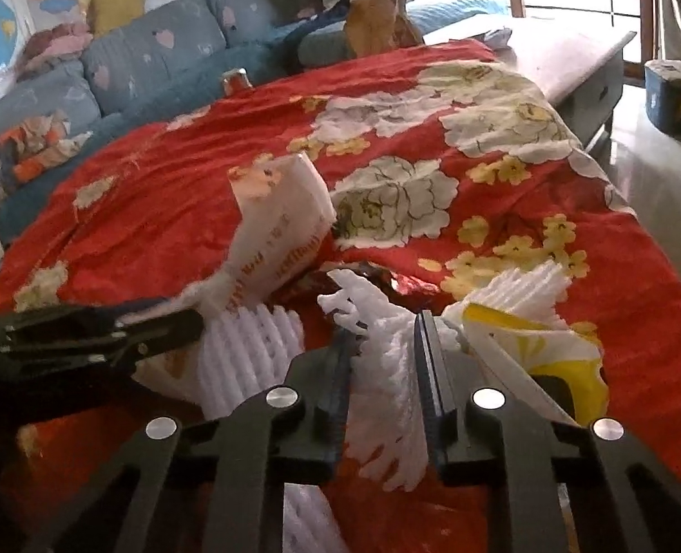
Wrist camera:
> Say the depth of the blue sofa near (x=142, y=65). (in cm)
196.4 centimeters.
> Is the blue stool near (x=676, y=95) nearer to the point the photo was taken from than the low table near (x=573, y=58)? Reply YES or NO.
NO.
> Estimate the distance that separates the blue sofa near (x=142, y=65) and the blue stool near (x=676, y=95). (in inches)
109.0 inches.
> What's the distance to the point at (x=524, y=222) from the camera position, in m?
0.226 meters.
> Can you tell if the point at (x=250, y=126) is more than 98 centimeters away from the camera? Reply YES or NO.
NO.
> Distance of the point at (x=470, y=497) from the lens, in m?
0.116 meters.
